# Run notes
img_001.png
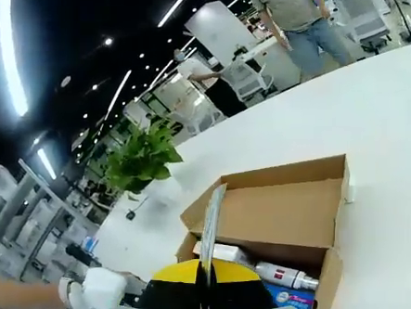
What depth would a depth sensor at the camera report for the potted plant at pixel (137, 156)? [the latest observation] 69.0cm
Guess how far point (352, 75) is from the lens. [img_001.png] 51.0cm
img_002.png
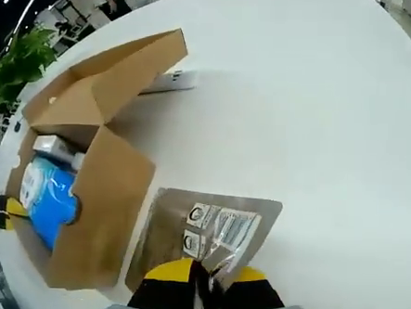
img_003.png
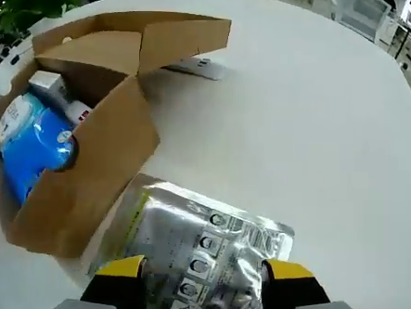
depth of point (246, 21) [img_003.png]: 39.6cm
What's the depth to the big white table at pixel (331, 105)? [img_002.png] 19.7cm
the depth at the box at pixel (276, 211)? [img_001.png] 29.7cm
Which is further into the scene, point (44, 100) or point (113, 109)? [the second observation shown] Point (44, 100)
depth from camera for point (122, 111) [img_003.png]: 13.4cm
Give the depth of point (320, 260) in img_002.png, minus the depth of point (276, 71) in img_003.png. -14.8cm
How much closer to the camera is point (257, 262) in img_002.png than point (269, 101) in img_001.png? 71.7cm
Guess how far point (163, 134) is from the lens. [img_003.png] 21.8cm
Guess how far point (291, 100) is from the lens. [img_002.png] 21.7cm
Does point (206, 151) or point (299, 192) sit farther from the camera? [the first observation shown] Point (206, 151)
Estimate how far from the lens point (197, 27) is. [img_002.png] 38.4cm
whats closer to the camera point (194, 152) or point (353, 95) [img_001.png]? Point (353, 95)
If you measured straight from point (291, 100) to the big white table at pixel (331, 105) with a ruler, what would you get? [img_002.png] 5.2cm
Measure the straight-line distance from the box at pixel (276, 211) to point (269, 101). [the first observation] 69.2cm
